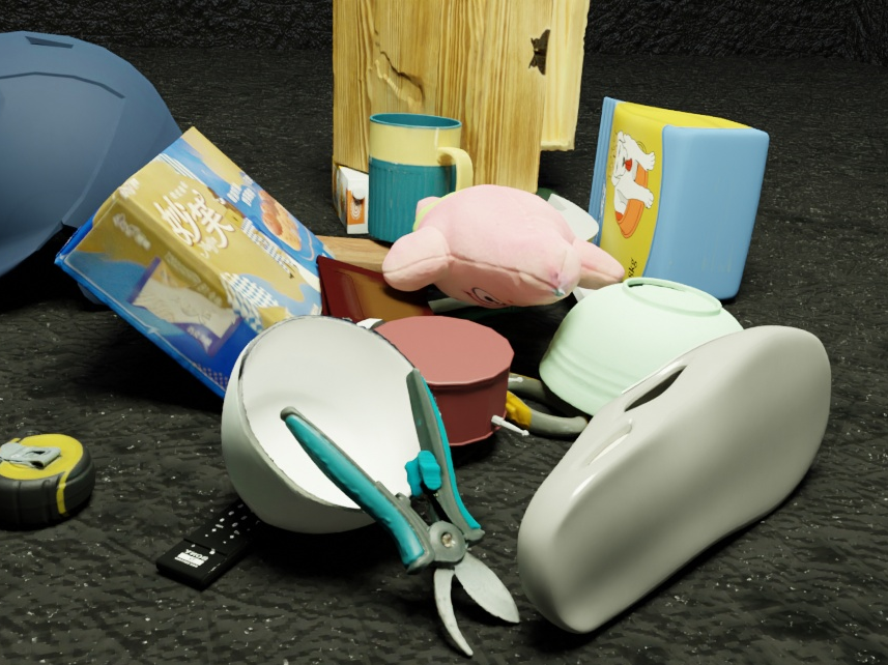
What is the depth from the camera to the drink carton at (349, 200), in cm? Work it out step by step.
Edges: (351, 168), (351, 235)
True size across the view ~ 7.4 cm
Apparent size = 235 - 168 = 67 px
Focal length ~ 950 px
Distance = focal length * true size / apparent size = 950 * 7.4 / 67 = 104.9 cm
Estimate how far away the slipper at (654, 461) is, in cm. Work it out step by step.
Edges: (518, 573), (828, 362)
True size across the view ~ 20.3 cm
Apparent size = sqrt((828 - 518)**2 + (573 - 362)**2) = 375 px
Distance = focal length * true size / apparent size = 950 * 20.3 / 375 = 51.4 cm
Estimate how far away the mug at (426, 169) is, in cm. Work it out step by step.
Edges: (392, 112), (392, 243)
True size across the view ~ 11.7 cm
Apparent size = 243 - 112 = 131 px
Distance = focal length * true size / apparent size = 950 * 11.7 / 131 = 84.8 cm
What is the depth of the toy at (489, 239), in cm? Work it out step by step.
Edges: (400, 237), (621, 280)
True size across the view ~ 16.9 cm
Apparent size = sqrt((621 - 400)**2 + (280 - 237)**2) = 225 px
Distance = focal length * true size / apparent size = 950 * 16.9 / 225 = 71.4 cm
